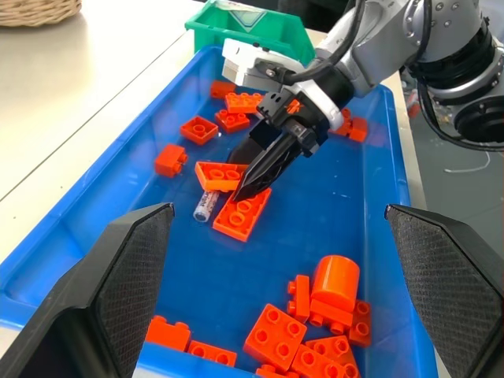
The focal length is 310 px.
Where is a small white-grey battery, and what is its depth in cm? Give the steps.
Position in the image: (205, 205)
Edge pixels: (198, 220), (212, 192)
Size in pixels = √((212 − 198)² + (220 − 192)²) = 31 px
True size ≈ 2.6 cm
Depth = focal length × true size / size in pixels = 310 × 2.6 / 31 = 26.0 cm
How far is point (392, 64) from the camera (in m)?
0.235
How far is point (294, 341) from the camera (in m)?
0.191
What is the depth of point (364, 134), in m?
0.361
